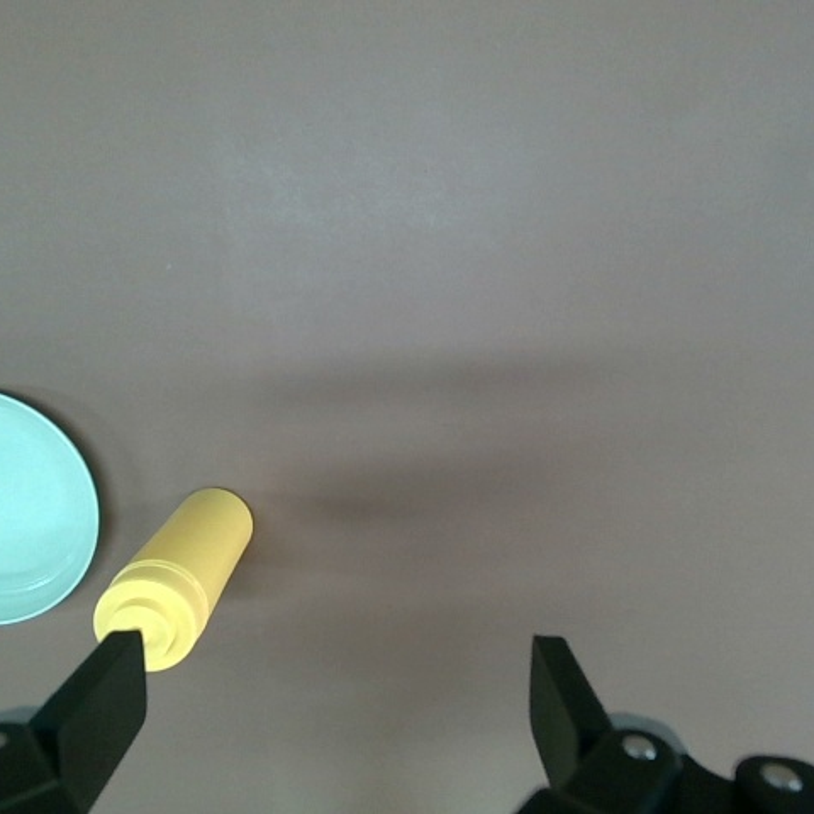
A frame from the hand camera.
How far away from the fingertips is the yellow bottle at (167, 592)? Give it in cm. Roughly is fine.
The yellow bottle at (167, 592) is located 25 cm from the end effector's fingertips.
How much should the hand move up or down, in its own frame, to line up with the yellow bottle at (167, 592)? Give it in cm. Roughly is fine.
The up/down move of the end effector in its own frame that lines it up with the yellow bottle at (167, 592) is 7 cm down.
